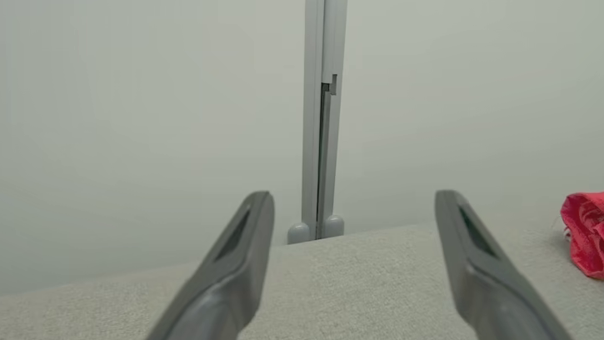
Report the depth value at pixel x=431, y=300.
0.34m.

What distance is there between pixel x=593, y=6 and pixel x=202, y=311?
0.96m.

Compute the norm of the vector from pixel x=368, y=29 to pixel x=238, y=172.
0.31m.

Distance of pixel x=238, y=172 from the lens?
0.66m.

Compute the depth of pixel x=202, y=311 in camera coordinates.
0.08m.

